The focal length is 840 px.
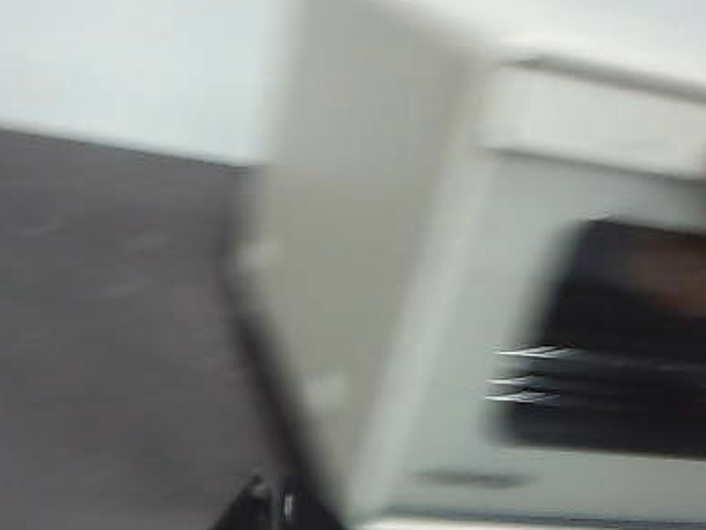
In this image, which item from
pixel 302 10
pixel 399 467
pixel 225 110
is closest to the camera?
pixel 399 467

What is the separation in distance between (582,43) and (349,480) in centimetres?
15.9

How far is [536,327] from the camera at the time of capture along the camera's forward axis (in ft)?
0.903

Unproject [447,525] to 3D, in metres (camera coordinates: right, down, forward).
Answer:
(0.034, 0.094, 0.305)

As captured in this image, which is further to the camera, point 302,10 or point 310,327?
point 302,10

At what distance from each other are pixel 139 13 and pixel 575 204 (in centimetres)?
48.8

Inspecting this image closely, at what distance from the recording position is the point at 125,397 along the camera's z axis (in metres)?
0.370

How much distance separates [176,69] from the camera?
0.678m

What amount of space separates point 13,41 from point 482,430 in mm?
511

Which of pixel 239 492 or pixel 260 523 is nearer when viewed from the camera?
pixel 260 523

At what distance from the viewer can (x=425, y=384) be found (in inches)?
10.75

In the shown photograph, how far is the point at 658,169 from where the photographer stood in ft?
0.848

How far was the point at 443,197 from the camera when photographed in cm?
24.8

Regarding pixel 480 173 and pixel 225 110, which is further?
pixel 225 110

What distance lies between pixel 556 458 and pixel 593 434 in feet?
0.051

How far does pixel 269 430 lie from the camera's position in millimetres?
377

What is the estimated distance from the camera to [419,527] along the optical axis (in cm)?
30.1

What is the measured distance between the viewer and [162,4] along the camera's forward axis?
2.136 feet

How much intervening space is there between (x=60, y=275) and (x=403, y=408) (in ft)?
0.848

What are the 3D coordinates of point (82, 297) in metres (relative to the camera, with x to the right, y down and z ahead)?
(-0.145, 0.017, 0.440)

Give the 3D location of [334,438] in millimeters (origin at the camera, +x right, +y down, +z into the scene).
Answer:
(-7, 64, 307)

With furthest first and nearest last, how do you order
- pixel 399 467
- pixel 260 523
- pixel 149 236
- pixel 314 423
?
pixel 149 236
pixel 314 423
pixel 399 467
pixel 260 523

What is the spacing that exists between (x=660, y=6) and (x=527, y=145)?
1.938 feet
